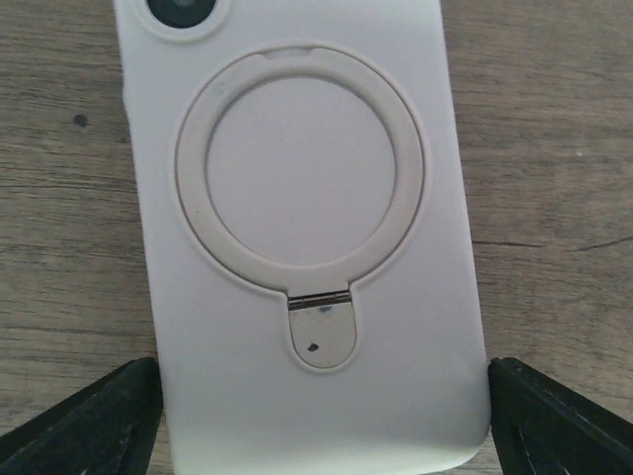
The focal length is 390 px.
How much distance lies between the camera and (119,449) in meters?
0.081

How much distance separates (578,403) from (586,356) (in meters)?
0.043

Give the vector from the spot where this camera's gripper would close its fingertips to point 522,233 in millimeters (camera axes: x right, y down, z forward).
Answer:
(52, -37, 6)

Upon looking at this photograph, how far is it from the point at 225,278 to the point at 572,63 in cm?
10.5

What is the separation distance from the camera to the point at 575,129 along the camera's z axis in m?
0.102

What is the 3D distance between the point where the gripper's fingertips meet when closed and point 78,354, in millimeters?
61

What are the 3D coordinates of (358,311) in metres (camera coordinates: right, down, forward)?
(0.008, 0.016, 0.086)

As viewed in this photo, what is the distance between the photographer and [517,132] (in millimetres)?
101

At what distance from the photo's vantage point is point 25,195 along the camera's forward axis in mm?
95

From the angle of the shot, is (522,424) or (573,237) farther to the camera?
(573,237)

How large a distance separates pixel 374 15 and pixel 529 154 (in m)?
0.053

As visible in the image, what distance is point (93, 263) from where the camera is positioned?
9.6 centimetres

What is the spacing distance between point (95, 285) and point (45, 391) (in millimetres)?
29

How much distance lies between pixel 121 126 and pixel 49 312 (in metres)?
0.050

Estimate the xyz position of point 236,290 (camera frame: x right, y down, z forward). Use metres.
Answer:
(-0.018, 0.011, 0.084)

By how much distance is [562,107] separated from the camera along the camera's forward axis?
10.1 cm

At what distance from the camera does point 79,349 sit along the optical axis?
9.6 centimetres

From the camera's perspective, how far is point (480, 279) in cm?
10.1

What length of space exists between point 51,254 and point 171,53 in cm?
5.7

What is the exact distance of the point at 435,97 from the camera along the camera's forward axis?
8.7 cm

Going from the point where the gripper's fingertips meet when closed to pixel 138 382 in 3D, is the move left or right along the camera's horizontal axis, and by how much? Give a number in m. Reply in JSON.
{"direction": "left", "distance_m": 0.041}

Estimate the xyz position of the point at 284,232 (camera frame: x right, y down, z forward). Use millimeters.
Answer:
(-8, -2, 85)
